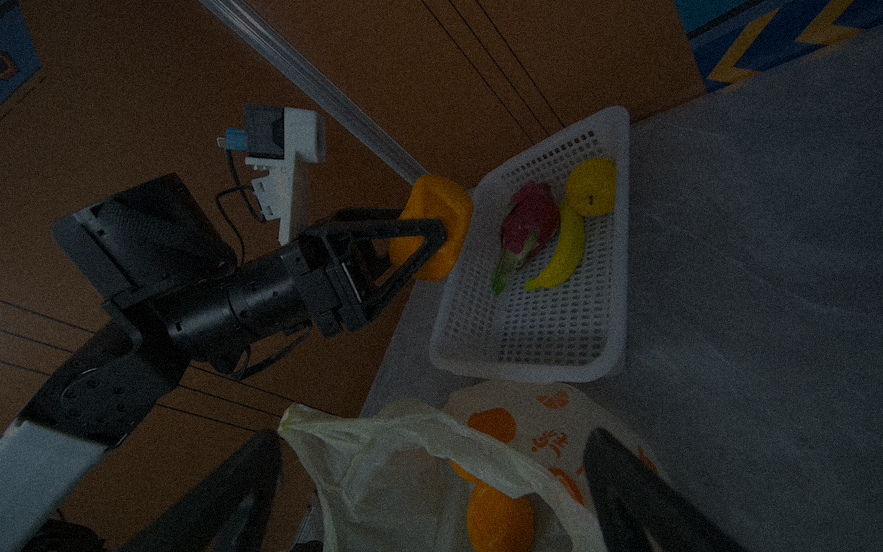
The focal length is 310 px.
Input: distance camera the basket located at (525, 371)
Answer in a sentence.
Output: The basket located at (525, 371) sits about 12.5 in away.
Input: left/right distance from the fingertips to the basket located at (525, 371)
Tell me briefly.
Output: From here, 3.9 in right.
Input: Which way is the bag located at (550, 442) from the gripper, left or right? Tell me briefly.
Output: Confirmed: right.
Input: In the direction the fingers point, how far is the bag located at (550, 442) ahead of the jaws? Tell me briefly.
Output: About 4.0 in, forward only.
